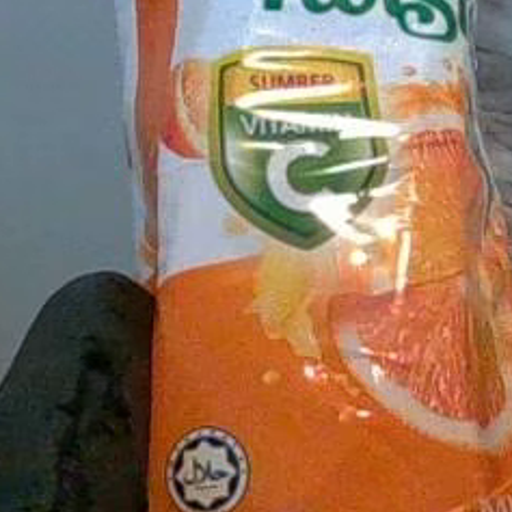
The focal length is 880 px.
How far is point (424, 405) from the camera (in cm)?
7.7
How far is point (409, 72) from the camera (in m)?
0.089
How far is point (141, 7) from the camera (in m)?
0.099
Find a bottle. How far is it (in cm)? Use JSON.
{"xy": [331, 275], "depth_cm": 8.2}
